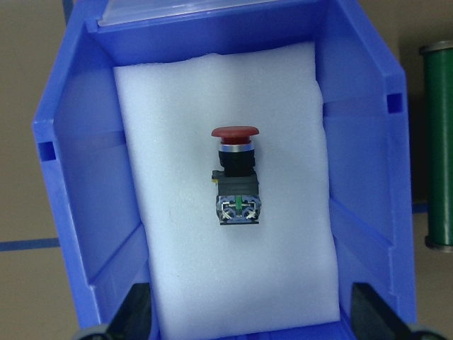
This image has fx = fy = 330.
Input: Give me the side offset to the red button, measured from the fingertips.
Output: Left by 0.011 meters
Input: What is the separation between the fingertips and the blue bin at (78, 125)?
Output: 0.147 meters
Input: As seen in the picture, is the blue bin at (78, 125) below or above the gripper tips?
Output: Above
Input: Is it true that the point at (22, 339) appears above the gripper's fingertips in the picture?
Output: No
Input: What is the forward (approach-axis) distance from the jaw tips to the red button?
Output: 0.098 meters
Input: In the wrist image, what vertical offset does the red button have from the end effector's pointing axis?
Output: Up by 0.075 meters
